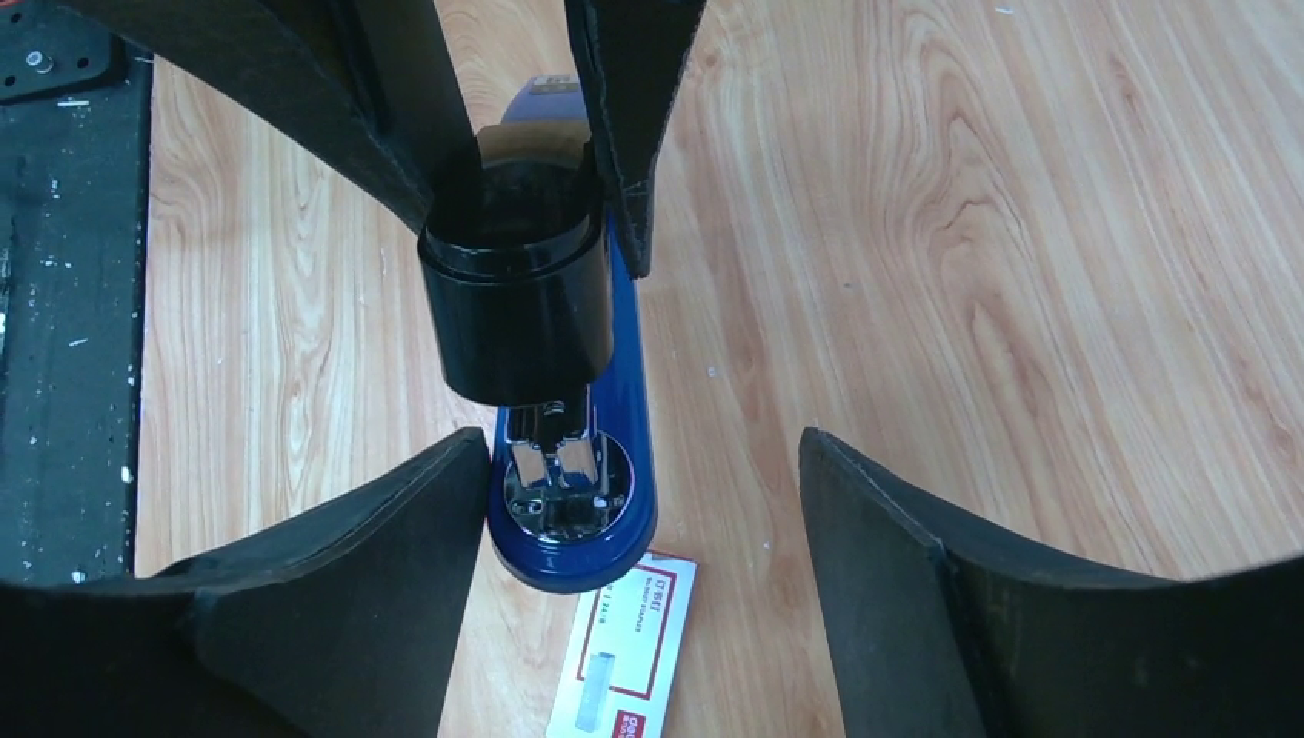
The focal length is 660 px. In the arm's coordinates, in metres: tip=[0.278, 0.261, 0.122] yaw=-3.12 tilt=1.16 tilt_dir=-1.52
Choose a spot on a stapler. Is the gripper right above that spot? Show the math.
Stapler: pixel (515, 317)
Where the gripper would land: (619, 445)
Error right in the image ≈ -0.006 m
Error up in the image ≈ 0.007 m
Image right, in the arm's axes = (cos(yaw), sin(yaw)) = (cos(-3.12), sin(-3.12)) = (-1.000, -0.022)
Image up, in the arm's axes = (-sin(yaw), cos(yaw)) = (0.022, -1.000)
Move = error right × image right + error up × image up = -0.006 × (-1.000, -0.022) + 0.007 × (0.022, -1.000) = (0.006, -0.007) m
Target = tip + move = (0.278, 0.261) + (0.006, -0.007) = (0.284, 0.254) m
Distance to move = √(0.006² + (-0.007)²) = 0.009 m
Lined up (within 0.02 m)? 0.009 < 0.02, so yes
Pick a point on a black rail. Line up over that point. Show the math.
Black rail: pixel (71, 339)
Where the gripper would land: (619, 445)
Error right in the image ≈ -0.270 m
Error up in the image ≈ 0.071 m
Image right, in the arm's axes = (cos(yaw), sin(yaw)) = (cos(-3.12), sin(-3.12)) = (-1.000, -0.022)
Image up, in the arm's axes = (-sin(yaw), cos(yaw)) = (0.022, -1.000)
Move = error right × image right + error up × image up = -0.270 × (-1.000, -0.022) + 0.071 × (0.022, -1.000) = (0.272, -0.065) m
Target = tip + move = (0.278, 0.261) + (0.272, -0.065) = (0.550, 0.196) m
Distance to move = √(0.272² + (-0.065)²) = 0.280 m
Lined up already (within 0.02 m)? 0.280 ≥ 0.02, so no
